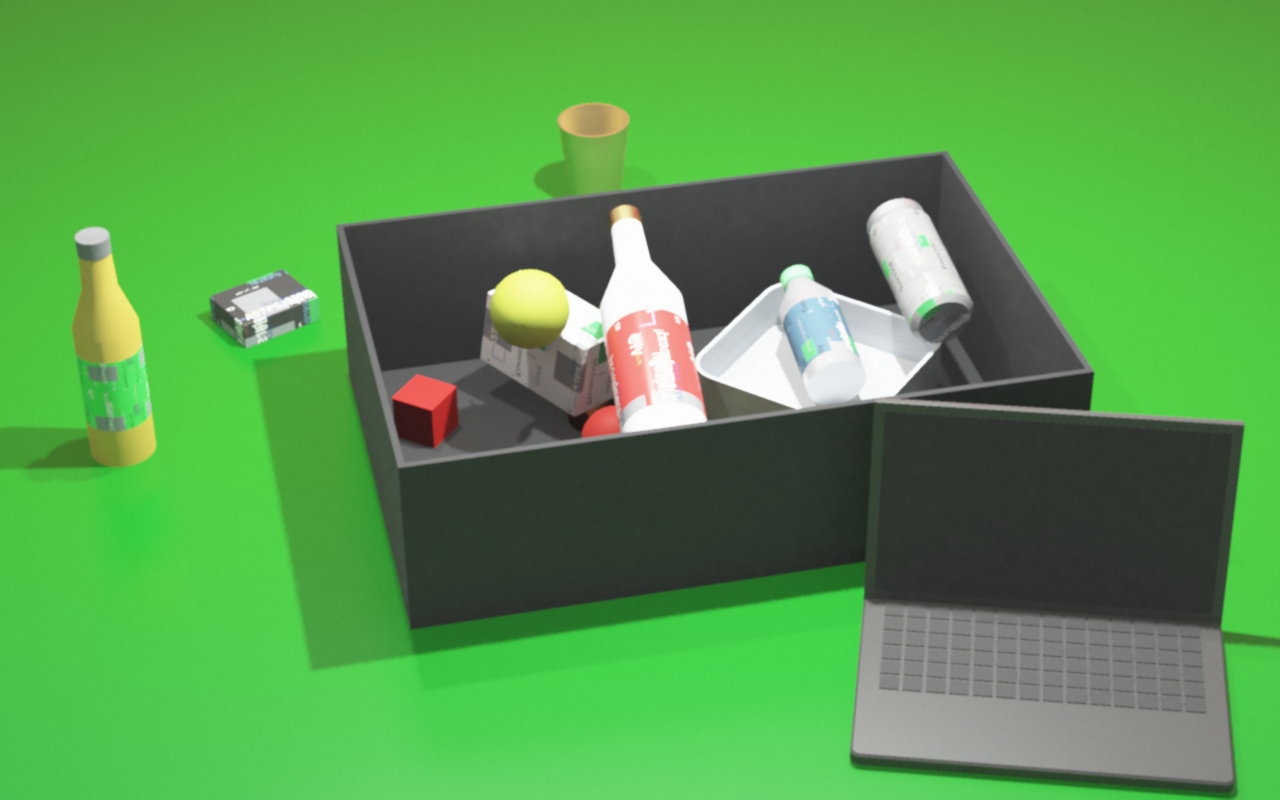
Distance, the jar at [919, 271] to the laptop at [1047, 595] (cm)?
36
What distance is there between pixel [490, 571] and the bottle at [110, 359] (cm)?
42
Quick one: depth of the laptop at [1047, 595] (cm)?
221
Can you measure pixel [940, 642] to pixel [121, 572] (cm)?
72
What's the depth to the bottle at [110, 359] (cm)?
235
